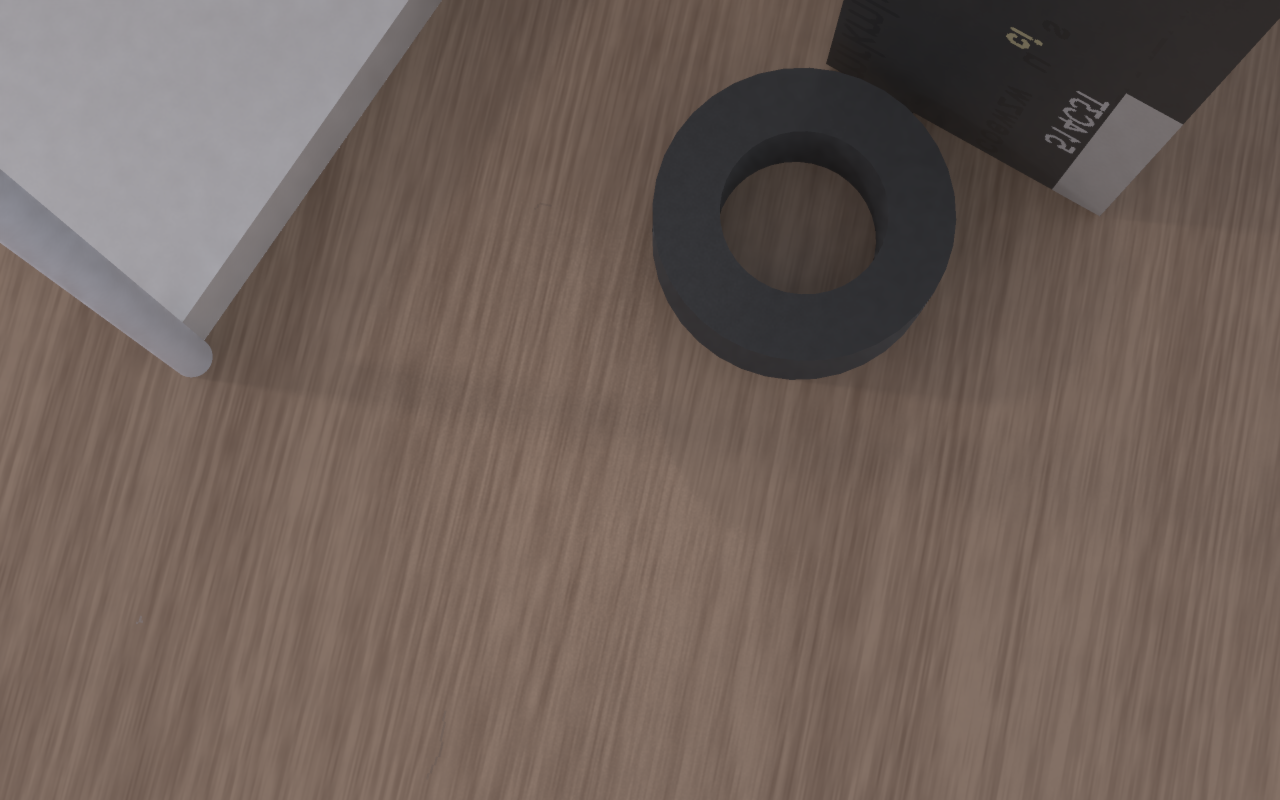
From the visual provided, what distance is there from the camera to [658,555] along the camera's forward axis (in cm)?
34.0

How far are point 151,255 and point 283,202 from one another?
0.028 metres

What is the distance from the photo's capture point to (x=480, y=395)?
34.5 centimetres

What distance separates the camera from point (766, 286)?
330mm

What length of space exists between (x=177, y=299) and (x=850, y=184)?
0.134 m

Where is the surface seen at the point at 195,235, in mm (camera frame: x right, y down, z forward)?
(-85, -31, 334)

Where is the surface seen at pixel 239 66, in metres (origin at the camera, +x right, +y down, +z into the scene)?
(-0.078, -0.065, 0.340)

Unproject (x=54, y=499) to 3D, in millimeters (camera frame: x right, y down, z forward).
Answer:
(-114, 19, 342)

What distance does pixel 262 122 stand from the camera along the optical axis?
1.110 feet

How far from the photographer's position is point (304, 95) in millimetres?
339

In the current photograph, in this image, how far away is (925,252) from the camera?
331mm

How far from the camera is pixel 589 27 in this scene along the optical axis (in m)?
0.359

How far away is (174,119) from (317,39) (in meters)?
0.032

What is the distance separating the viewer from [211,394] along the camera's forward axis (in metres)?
0.346

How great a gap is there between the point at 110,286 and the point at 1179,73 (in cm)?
17.5

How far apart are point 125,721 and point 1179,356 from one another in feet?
0.710

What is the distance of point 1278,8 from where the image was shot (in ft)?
0.816

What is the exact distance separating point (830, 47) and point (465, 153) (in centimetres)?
7.6
